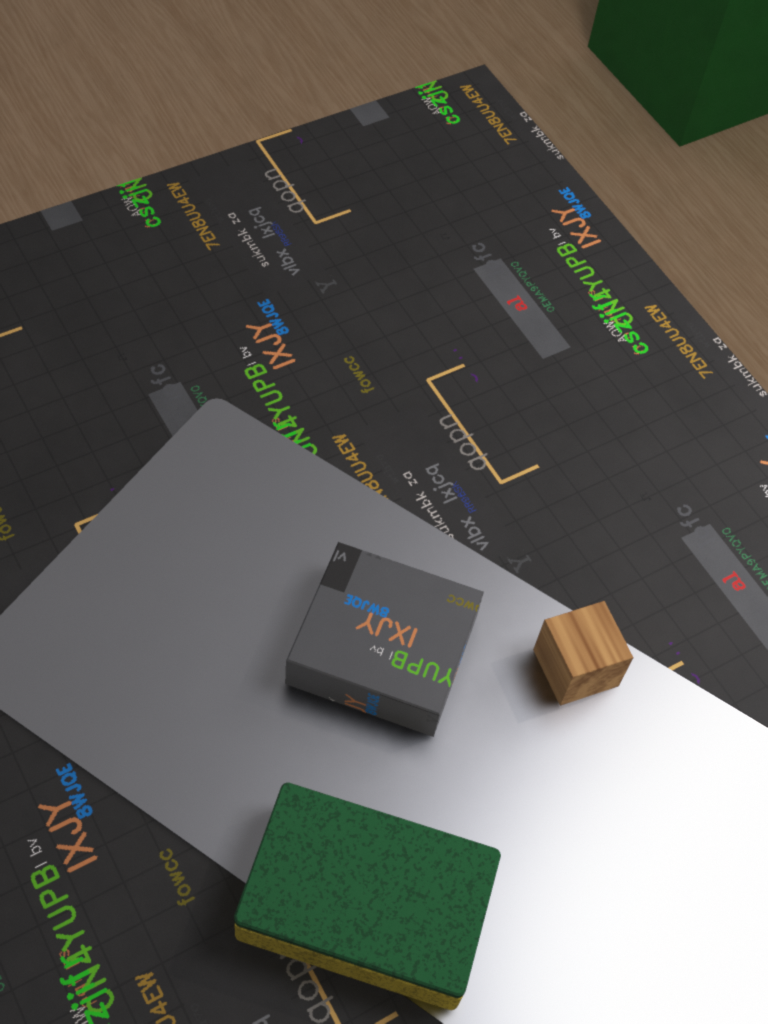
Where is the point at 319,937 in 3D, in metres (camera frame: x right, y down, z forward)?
(-0.028, 0.187, 0.603)

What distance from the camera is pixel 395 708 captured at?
0.678 m

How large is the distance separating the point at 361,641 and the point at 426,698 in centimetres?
4.4

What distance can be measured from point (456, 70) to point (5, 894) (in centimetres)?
184.7

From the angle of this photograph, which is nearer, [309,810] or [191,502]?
[309,810]

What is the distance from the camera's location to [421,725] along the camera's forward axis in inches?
26.90

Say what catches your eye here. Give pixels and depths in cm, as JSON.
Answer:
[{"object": "cube", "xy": [582, 653], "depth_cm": 68.4}]

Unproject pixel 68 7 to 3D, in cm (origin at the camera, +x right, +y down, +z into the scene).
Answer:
(-51.2, -81.9, 223.4)

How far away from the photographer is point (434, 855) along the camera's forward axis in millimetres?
627

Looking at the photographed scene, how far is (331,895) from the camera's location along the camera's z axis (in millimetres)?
614

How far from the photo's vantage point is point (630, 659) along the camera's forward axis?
68.5 centimetres

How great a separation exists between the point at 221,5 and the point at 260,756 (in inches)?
73.43

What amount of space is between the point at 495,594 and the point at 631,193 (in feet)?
4.929

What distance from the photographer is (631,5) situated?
2132 mm

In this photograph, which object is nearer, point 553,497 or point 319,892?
point 319,892

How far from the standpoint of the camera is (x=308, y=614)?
2.264 ft

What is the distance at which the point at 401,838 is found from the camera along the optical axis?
63.0cm

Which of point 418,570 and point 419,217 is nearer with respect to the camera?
point 418,570
